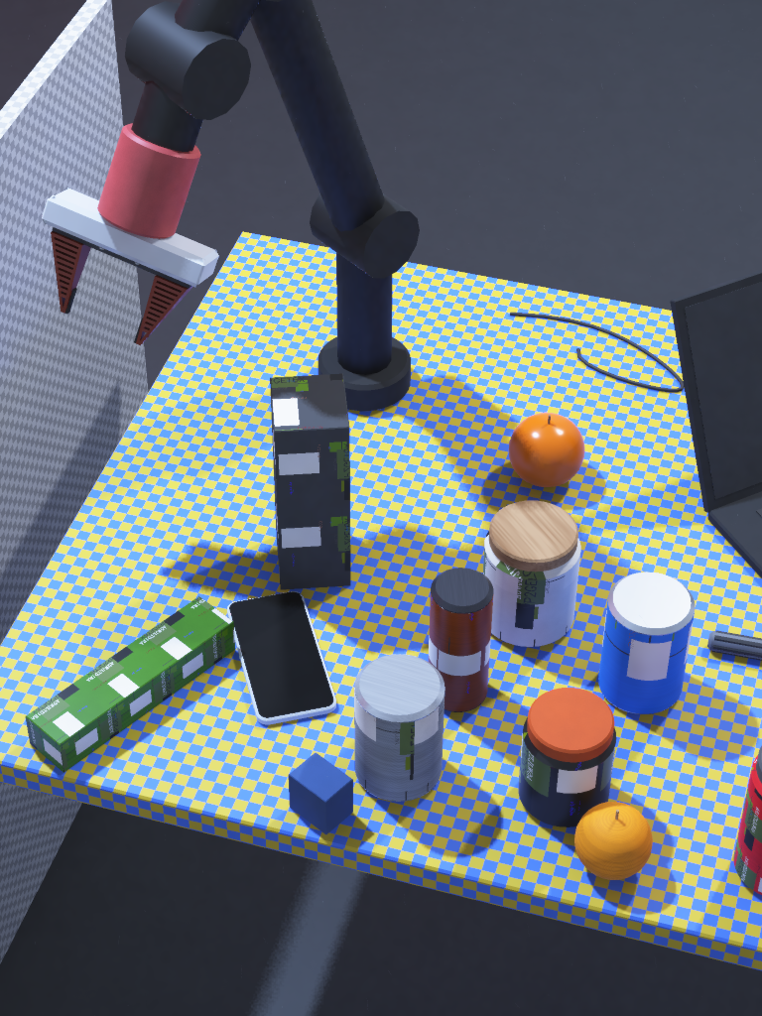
the depth at the surface at [568, 551], in m? Leave out the unit.
1.8
Which lies at the greater depth: the box at [130, 684] or the surface at [227, 114]?
surface at [227, 114]
depth from camera for the can at [646, 642]
I need it in m. Leave out the unit.
1.7
The surface at [257, 74] vs the surface at [54, 45]: is the first one nearer the camera? (Y/N)
N
